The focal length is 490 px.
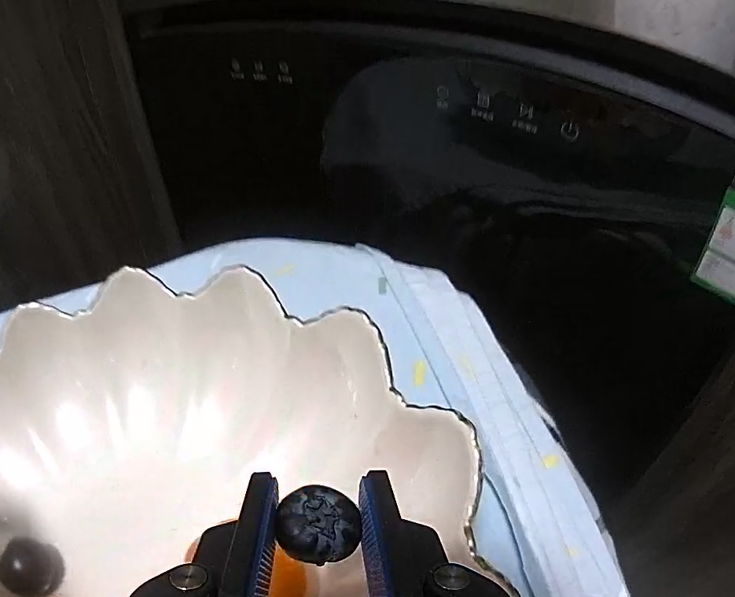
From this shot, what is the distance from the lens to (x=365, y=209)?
15.50 inches

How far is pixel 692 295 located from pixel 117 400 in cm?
33.2

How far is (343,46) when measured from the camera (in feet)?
1.001

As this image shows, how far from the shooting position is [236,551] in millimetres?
81

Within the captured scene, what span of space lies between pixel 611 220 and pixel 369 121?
0.587 feet

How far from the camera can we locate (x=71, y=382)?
0.683ft

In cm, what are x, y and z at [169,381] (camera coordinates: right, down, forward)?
(-9.4, 3.9, 21.4)

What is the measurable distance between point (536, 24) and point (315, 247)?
7.95 inches

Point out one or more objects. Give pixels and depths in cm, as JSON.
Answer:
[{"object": "dark round fruit", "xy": [31, 565], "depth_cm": 14.4}, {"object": "small dark blueberry", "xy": [318, 524], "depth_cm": 10.5}]

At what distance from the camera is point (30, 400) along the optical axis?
0.199 m

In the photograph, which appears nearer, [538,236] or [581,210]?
[581,210]

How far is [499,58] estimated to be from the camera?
0.251 m

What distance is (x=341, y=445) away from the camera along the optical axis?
182mm

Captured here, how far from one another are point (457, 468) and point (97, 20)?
0.562 metres

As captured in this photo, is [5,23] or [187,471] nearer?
[187,471]

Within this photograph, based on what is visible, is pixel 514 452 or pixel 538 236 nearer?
pixel 514 452

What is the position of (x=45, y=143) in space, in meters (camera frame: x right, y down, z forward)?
(-0.346, -0.183, 0.428)

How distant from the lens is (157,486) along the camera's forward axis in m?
0.198
